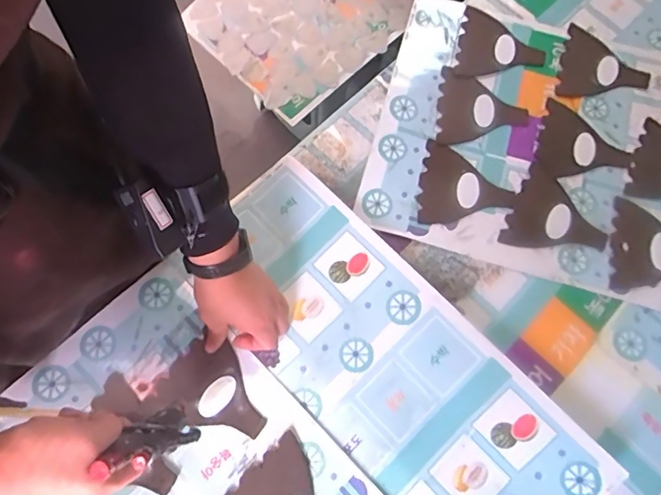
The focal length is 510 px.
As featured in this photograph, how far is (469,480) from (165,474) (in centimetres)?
32.4

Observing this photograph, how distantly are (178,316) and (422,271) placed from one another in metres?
0.302

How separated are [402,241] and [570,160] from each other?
0.271m

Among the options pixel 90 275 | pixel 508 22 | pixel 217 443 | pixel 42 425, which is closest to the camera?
pixel 42 425

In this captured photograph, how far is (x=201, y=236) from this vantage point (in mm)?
465

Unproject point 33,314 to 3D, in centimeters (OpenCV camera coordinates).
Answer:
(-25.0, 5.6, 42.1)

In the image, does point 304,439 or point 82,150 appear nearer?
point 82,150

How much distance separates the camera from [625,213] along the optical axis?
2.178 ft

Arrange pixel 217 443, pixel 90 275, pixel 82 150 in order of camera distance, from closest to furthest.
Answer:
pixel 82 150, pixel 90 275, pixel 217 443

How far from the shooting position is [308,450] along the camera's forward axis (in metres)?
0.553

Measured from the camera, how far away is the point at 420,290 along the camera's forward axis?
599 mm

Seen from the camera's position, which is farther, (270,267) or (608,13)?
(608,13)

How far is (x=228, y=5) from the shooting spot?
3.848 ft

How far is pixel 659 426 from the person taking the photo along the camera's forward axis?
0.573m

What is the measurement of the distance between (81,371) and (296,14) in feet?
3.058

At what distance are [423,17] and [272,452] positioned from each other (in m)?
0.661

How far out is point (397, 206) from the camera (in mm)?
657

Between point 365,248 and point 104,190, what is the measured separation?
1.012 ft

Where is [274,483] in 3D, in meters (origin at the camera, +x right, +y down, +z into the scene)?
(-0.059, 0.252, 0.538)

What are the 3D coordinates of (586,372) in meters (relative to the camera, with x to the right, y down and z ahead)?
(0.295, 0.144, 0.590)

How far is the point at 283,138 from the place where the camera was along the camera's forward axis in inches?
62.56

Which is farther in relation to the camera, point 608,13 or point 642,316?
point 608,13

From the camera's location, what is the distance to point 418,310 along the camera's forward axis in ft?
1.953
